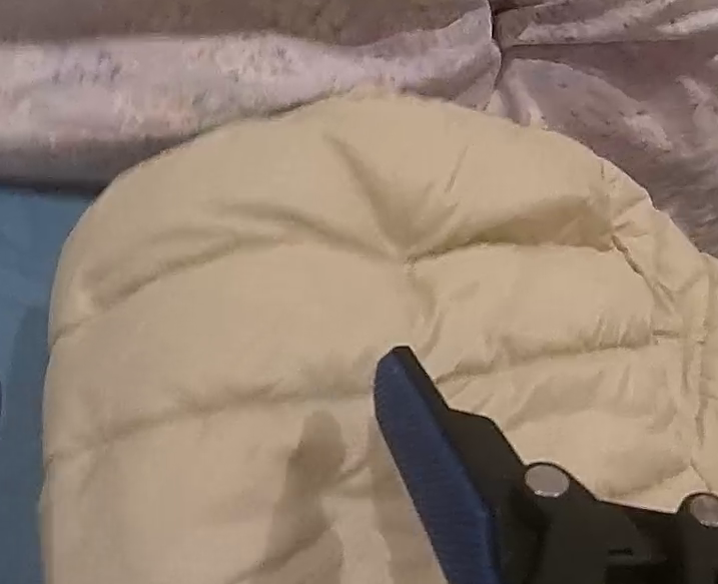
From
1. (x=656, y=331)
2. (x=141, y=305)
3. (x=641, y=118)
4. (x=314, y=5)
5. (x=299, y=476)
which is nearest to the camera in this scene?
(x=299, y=476)

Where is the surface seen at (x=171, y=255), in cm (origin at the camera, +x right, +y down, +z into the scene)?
(-5.4, -1.0, 17.2)

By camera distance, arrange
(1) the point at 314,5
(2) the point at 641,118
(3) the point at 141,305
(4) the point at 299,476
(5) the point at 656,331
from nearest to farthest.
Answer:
1. (4) the point at 299,476
2. (3) the point at 141,305
3. (5) the point at 656,331
4. (1) the point at 314,5
5. (2) the point at 641,118

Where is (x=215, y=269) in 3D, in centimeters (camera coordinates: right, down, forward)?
(-3.9, -0.6, 16.7)

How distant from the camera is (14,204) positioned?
10.56 inches

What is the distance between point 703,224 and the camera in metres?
0.376

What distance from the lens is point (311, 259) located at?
17.2 cm

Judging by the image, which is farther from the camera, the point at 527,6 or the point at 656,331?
the point at 527,6

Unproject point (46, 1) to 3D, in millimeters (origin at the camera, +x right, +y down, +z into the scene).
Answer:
(-139, -134, 233)

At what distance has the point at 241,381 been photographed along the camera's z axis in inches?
5.87

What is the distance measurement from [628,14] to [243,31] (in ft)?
0.721

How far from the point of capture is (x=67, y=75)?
253 millimetres

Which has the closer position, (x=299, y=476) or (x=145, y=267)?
(x=299, y=476)

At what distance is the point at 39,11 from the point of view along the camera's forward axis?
0.236 meters

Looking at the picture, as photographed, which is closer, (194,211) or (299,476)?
(299,476)

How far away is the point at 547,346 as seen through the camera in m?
0.187

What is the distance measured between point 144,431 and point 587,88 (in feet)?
1.039

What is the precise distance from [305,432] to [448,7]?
0.250 m

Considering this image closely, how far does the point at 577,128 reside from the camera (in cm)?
35.3

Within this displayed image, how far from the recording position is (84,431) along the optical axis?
0.150 m

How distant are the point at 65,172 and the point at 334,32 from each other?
153 mm

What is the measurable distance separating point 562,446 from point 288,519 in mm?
82

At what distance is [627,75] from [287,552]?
1.089ft
